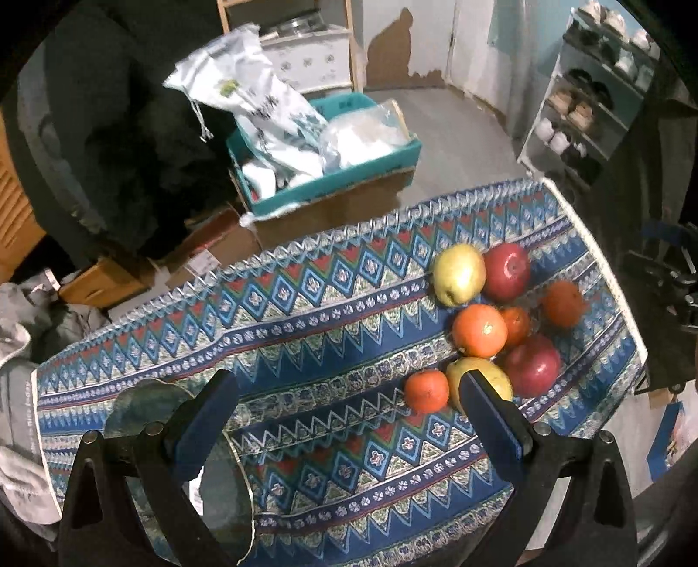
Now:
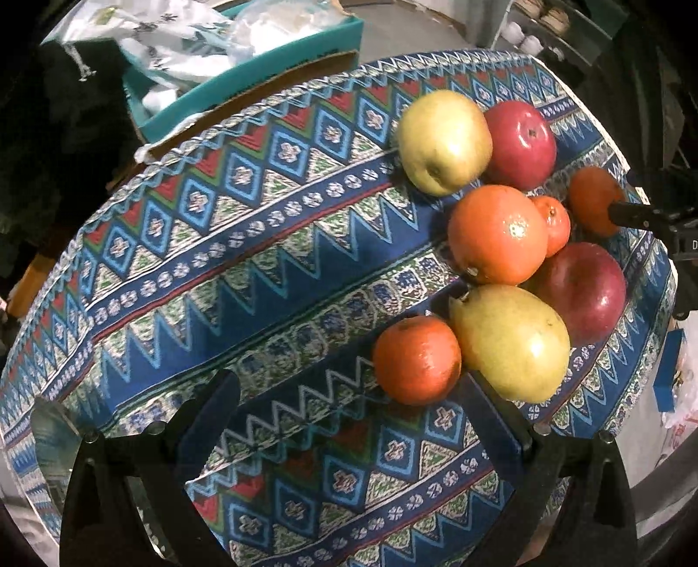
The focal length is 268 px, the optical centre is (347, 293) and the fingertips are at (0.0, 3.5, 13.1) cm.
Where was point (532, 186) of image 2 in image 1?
[510, 299]
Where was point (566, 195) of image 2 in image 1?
[540, 302]
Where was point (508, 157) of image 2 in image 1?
[496, 283]
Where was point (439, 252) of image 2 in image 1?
[447, 337]
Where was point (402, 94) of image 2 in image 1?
[441, 231]
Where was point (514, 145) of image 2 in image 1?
[501, 276]
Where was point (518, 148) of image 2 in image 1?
[502, 278]
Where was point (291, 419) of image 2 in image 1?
[321, 427]
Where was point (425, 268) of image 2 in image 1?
[438, 346]
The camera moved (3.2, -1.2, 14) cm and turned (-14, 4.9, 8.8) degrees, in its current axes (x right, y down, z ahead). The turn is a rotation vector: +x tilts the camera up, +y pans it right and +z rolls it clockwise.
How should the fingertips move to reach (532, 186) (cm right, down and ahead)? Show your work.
Match in image 1: (510, 299)
Lens distortion: too large to triangulate
Depth by eye ≈ 15.7 cm
Right of the camera ≈ 14.2 cm
Down from the camera ≈ -8.2 cm
From the fingertips = (right, down, depth) - fingertips = (14.2, -8.2, 15.7) - (0.0, 3.5, 13.1) = (14.2, -11.7, 2.6) cm
Between the fingers? no
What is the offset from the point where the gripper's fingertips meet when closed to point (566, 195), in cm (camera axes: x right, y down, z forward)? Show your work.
Match in image 1: (540, 302)
Lens distortion: too large to triangulate
Depth by eye ≈ 18.3 cm
Right of the camera ≈ 21.4 cm
Down from the camera ≈ -9.7 cm
From the fingertips = (right, down, depth) - fingertips = (21.4, -9.7, 18.3) - (0.0, 3.5, 13.1) = (21.4, -13.2, 5.2) cm
Between the fingers? no
